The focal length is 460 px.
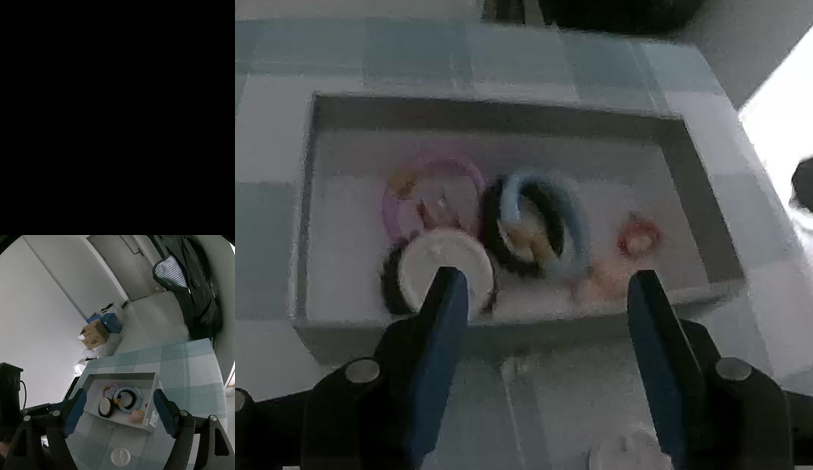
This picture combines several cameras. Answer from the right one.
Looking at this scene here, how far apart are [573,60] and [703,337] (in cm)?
27.0

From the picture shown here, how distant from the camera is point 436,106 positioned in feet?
0.626

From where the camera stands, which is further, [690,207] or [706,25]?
[706,25]

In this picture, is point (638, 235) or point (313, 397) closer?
point (313, 397)

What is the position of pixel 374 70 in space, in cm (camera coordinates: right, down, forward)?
(-9.3, -9.9, 26.1)

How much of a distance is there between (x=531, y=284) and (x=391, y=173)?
3.42 inches

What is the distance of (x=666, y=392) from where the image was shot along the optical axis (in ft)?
0.274

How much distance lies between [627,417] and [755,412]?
155mm

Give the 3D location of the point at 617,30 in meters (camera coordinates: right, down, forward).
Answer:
(0.115, -0.248, 0.520)

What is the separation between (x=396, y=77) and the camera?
264 millimetres

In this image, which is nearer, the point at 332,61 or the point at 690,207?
the point at 690,207

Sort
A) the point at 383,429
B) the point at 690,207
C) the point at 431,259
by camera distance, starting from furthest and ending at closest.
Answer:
the point at 690,207 → the point at 431,259 → the point at 383,429

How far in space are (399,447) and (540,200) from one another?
0.181 metres

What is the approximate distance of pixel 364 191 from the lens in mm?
220

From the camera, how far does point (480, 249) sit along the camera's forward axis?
20.0 cm

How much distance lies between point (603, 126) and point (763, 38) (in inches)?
13.14

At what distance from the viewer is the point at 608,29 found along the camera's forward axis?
0.523m

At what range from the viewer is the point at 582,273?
22.9cm

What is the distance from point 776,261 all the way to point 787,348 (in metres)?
0.061

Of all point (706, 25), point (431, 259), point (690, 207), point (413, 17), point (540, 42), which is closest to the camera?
point (431, 259)

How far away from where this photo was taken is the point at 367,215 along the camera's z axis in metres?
0.216

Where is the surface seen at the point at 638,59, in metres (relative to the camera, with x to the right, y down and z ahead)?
(0.090, -0.137, 0.337)

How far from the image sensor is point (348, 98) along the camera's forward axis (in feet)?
0.572
